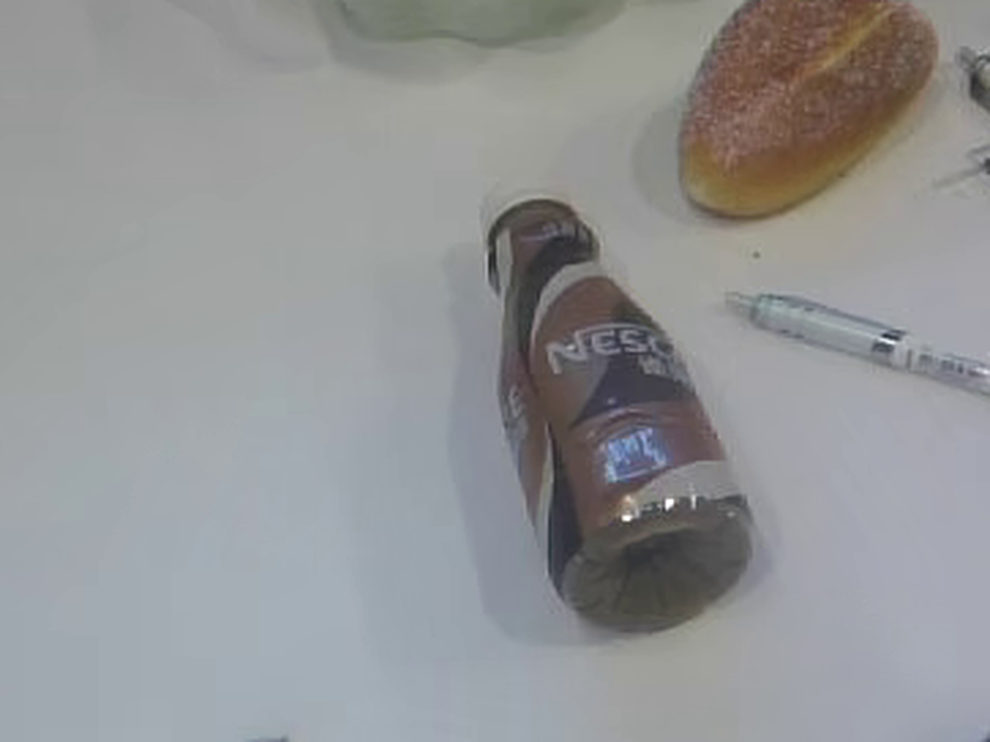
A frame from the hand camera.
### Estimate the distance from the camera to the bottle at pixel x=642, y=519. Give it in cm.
34.7 centimeters

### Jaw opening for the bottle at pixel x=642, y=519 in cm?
5.5 centimeters

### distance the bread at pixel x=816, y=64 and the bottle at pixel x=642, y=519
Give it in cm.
19.9 centimeters

